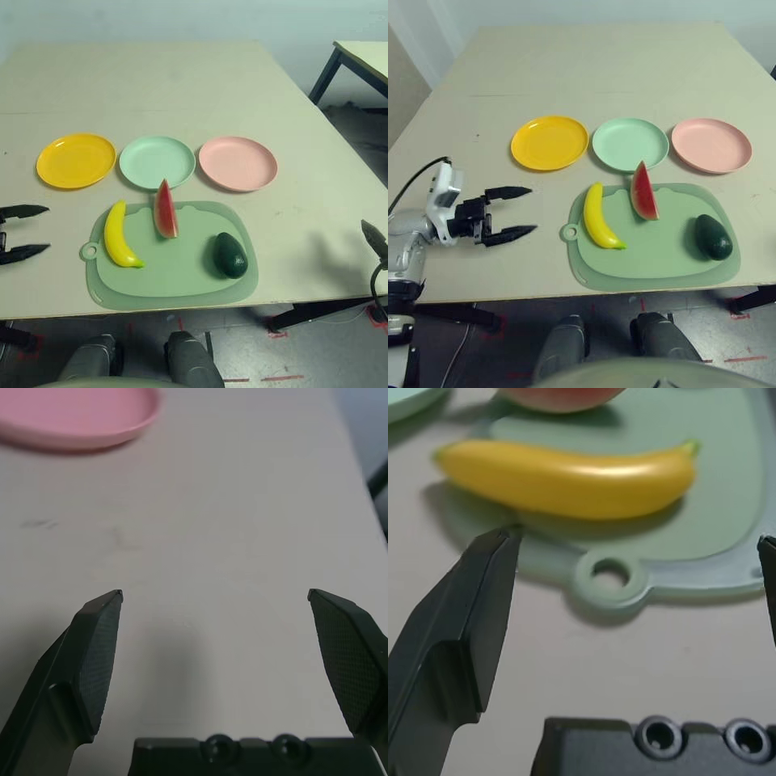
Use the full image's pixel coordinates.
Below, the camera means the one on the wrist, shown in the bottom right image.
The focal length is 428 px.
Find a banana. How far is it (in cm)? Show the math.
Location: (568, 477)
Edges: (449, 480), (693, 481)
Size in the image = √((693 - 449)² + (481 - 480)²) = 244 px
Real size ≈ 13.0 cm
Distance from the camera = focal length × real size / size in the image = 428 × 13.0 / 244 = 22.8 cm
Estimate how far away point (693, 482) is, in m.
0.257
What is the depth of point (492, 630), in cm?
9.9
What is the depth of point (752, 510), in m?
0.243
